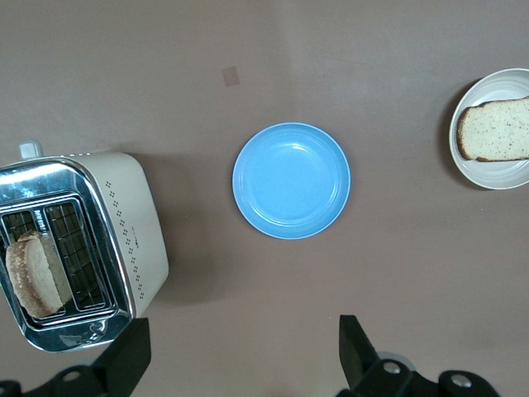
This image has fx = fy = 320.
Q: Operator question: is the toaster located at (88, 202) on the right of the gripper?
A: No
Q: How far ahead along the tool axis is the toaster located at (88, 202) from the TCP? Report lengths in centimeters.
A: 22.1
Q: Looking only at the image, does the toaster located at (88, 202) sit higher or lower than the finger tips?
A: Higher
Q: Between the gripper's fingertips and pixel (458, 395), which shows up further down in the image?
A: Pixel (458, 395)
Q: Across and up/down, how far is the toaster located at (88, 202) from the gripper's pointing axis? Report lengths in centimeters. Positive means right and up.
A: (-20.4, 4.3)
